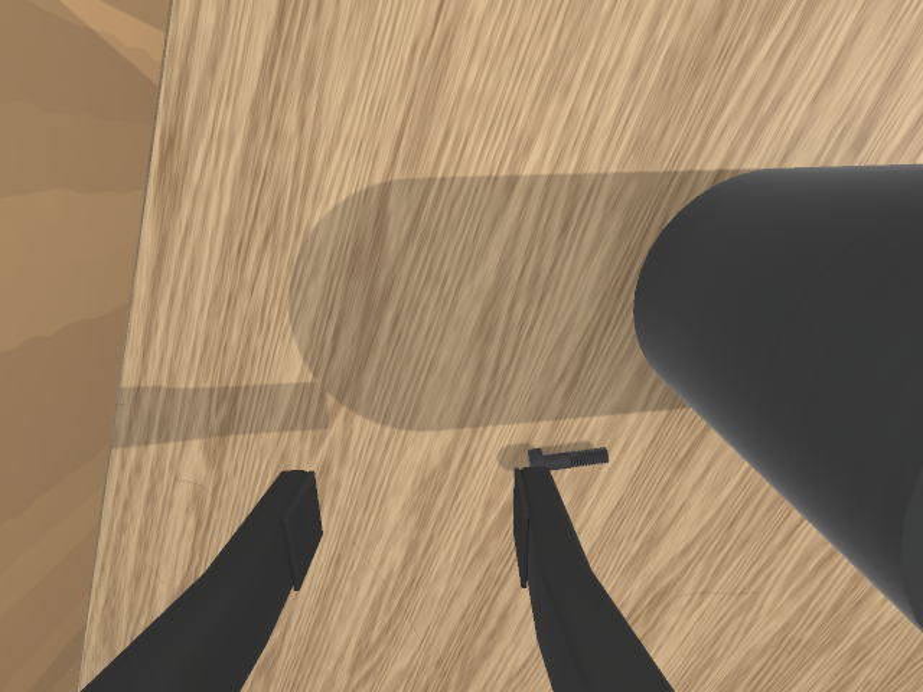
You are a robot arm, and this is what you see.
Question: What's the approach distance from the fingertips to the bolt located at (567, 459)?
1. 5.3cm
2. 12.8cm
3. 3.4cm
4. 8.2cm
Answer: 1. 5.3cm

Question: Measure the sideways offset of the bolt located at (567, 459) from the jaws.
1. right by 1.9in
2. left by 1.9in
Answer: 1. right by 1.9in

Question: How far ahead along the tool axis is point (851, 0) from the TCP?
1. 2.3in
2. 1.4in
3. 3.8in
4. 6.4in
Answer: 1. 2.3in

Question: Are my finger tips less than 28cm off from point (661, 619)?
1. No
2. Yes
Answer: 2. Yes

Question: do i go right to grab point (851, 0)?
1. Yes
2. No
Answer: 1. Yes

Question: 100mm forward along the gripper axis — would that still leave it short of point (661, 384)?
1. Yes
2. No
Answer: 2. No

